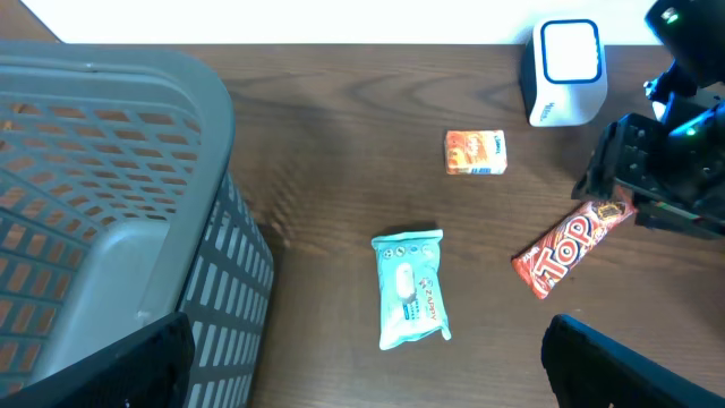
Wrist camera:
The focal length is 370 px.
> Compare the depth of the wipes pack and the grey plastic shopping basket. Which is farther?
grey plastic shopping basket
> How wide is the orange box, for grasping purposes, in inches? Leave out the unit.
3.0
> I want to know how far the grey plastic shopping basket seen at (134, 245) is from the orange box seen at (474, 146). [inches] Leave out the unit.
17.7
> What's the depth of the orange box in this frame, in inches? Leave out the unit.
18.8
